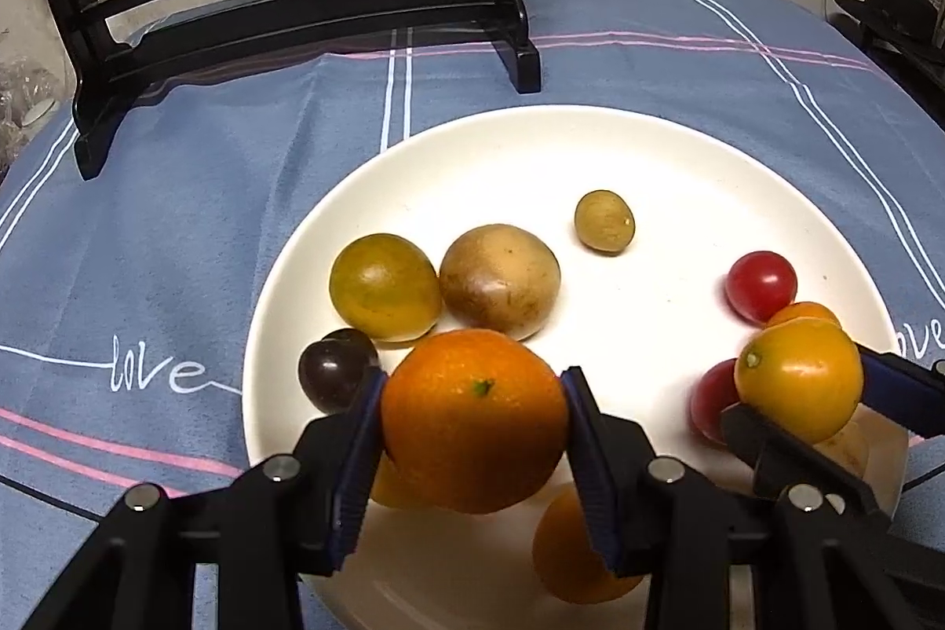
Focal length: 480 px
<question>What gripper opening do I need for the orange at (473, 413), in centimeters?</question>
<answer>4.1</answer>
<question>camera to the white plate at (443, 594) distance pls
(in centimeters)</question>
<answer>12.0</answer>
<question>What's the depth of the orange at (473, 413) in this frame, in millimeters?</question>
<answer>95</answer>
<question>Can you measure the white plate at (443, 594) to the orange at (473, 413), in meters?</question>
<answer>0.075</answer>
